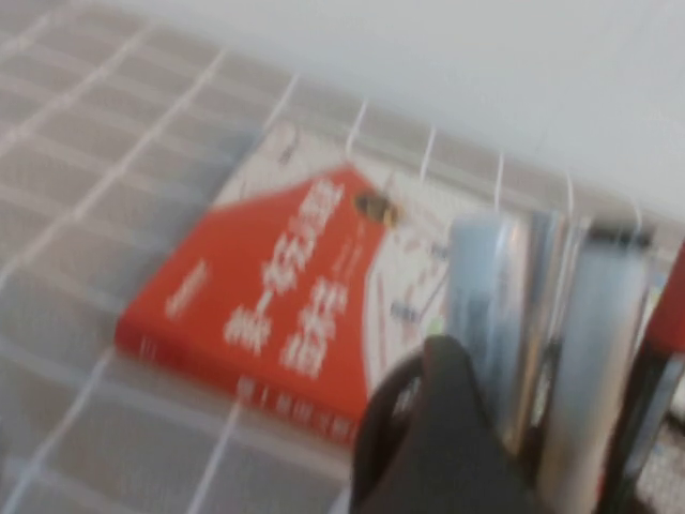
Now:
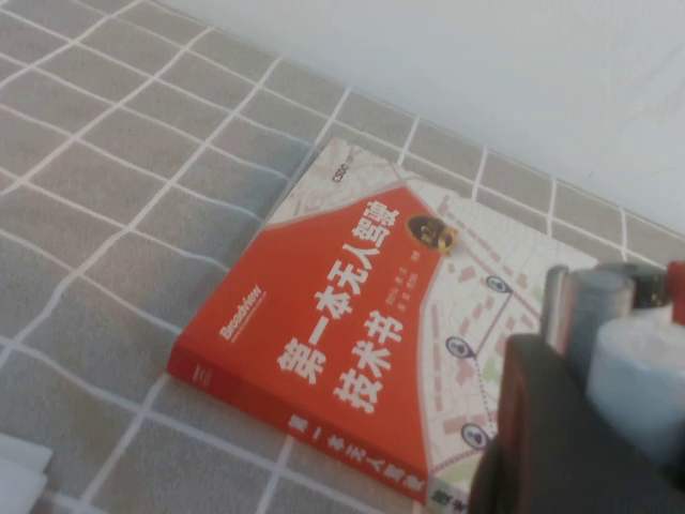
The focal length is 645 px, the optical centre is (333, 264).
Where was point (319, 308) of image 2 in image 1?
[265, 281]
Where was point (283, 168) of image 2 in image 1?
[231, 152]
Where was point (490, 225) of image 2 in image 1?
[435, 198]
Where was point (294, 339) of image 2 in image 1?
[240, 310]
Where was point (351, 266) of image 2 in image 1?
[297, 241]
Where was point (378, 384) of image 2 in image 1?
[323, 347]
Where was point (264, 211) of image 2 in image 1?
[211, 193]
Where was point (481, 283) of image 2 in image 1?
[425, 252]
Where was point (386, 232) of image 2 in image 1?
[332, 209]
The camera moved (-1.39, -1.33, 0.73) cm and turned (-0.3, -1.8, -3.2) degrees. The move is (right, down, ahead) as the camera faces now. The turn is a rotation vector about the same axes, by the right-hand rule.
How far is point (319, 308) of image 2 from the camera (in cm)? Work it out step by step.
Match in image 1: (265, 281)
Lens distortion: small
With the camera's turn undone = (265, 281) rotated by (0.3, 1.8, 3.2) degrees = (285, 274)
Disparity in x = 285 - 319 = -34 px
Pixels from centre = 285 - 333 = -48 px
Depth = (focal length * move right - pixels from centre * move ahead) / disparity = (645 * (-1.39) - (-48) * 0.73) / (-34) = (-896.55 - (-35.04)) / (-34) = -861.51 / (-34) = 25.3 cm
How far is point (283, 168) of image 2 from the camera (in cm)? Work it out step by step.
Match in image 1: (231, 152)
Lens distortion: small
With the camera's turn undone = (231, 152) rotated by (0.3, 1.8, 3.2) degrees = (258, 144)
Disparity in x = 258 - 283 = -25 px
Pixels from centre = 258 - 333 = -75 px
Depth = (focal length * move right - pixels from centre * move ahead) / disparity = (645 * (-1.39) - (-75) * 0.73) / (-25) = (-896.55 - (-54.75)) / (-25) = -841.8 / (-25) = 33.7 cm
